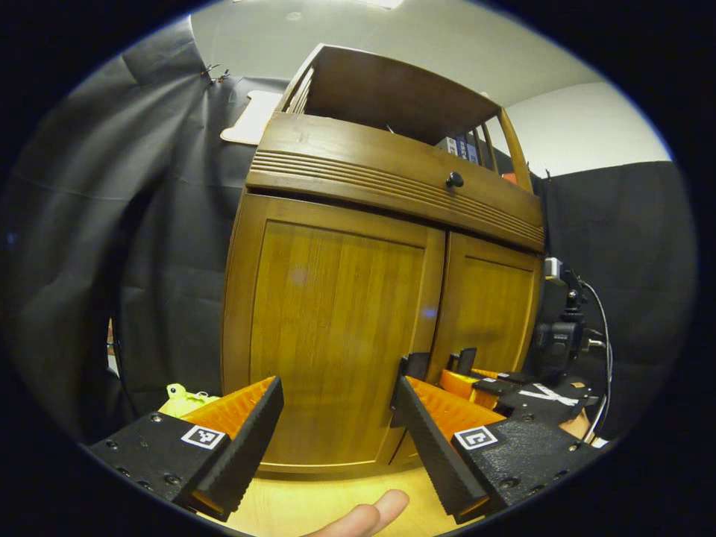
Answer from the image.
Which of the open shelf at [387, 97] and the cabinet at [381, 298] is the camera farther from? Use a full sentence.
In this photo, of the open shelf at [387, 97] and the cabinet at [381, 298], the more distant one is the open shelf.
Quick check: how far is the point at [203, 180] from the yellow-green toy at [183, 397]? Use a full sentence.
The point at [203, 180] and the yellow-green toy at [183, 397] sit about 62.4cm from each other.
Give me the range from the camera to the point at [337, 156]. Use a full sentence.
Measured from the camera, the point at [337, 156] is 27.2cm away.
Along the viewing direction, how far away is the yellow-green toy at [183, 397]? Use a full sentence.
Seen from the camera, the yellow-green toy at [183, 397] lies at a depth of 28.8cm.
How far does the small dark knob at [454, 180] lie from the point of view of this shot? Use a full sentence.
The camera is separated from the small dark knob at [454, 180] by 30.2cm.
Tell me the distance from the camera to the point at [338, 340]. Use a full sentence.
Seen from the camera, the point at [338, 340] lies at a depth of 26.4cm.
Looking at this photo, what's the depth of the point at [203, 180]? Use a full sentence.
The point at [203, 180] sits 53.4cm from the camera.
